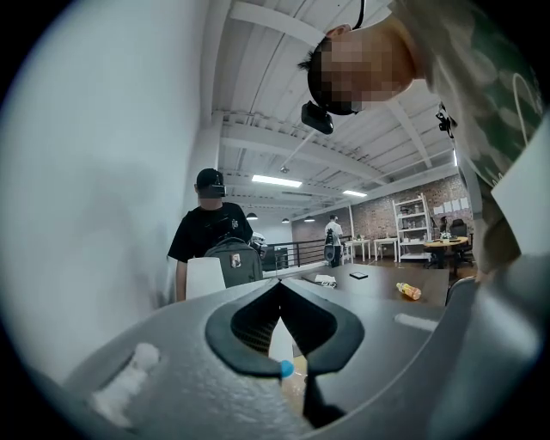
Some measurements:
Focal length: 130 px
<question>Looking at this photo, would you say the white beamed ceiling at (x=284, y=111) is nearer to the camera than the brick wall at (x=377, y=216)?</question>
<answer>yes</answer>
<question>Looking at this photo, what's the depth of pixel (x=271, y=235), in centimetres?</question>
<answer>494.9 centimetres</answer>
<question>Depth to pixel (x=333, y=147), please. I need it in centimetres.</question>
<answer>246.3 centimetres</answer>
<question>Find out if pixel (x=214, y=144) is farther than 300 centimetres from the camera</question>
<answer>no</answer>
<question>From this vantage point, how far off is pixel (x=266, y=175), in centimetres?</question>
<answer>255.4 centimetres</answer>
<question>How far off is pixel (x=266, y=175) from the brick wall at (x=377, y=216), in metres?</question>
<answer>4.526 metres</answer>
